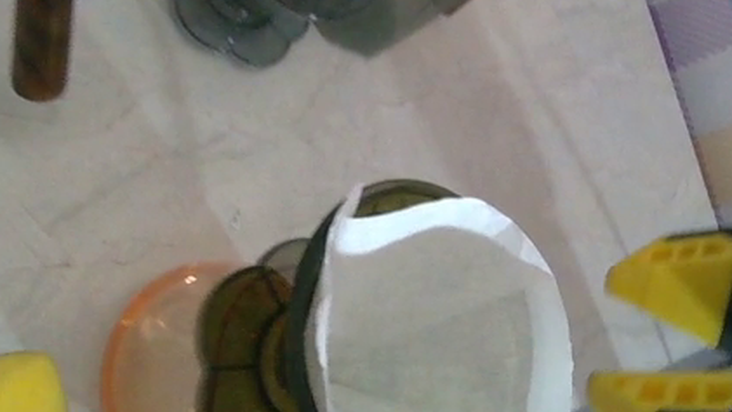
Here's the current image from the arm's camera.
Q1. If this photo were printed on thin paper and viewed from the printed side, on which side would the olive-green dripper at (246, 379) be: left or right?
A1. Left.

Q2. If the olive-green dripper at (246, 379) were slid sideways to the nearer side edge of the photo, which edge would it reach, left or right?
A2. Left.

